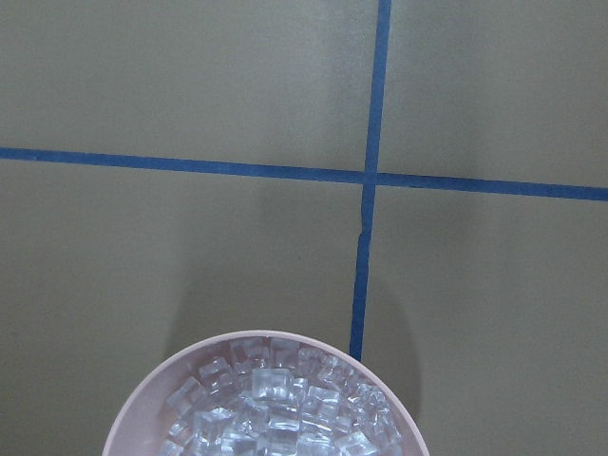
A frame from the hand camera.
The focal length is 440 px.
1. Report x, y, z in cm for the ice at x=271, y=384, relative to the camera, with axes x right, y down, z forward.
(-2.2, 10.2, 28.4)
